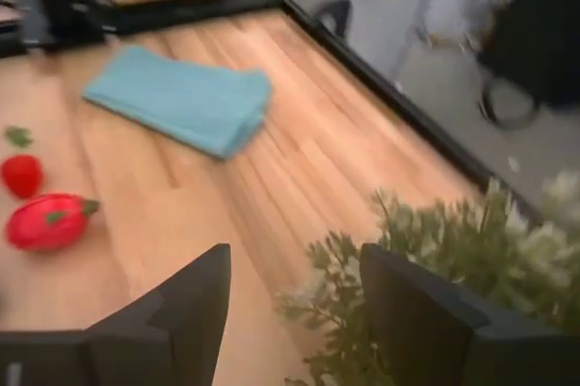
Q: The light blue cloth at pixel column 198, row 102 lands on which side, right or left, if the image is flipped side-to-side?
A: right
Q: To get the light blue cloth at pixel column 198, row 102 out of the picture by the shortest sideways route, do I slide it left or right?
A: left
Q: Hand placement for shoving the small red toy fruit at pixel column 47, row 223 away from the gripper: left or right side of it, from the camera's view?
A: right
